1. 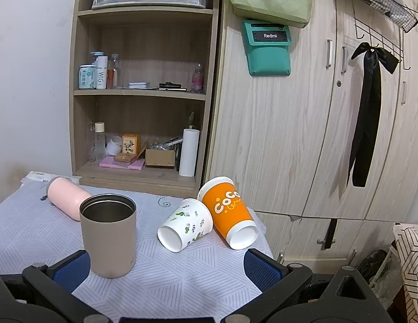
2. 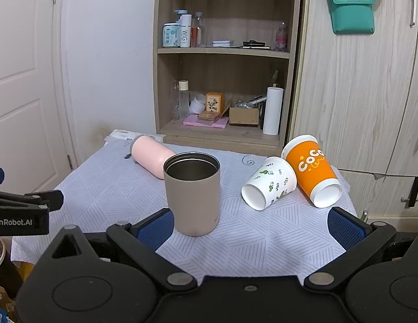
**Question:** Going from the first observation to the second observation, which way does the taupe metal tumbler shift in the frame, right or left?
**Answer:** Right.

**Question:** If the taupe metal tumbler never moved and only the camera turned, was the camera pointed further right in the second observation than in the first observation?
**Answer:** No.

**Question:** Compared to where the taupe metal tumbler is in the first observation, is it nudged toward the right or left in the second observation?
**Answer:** Right.

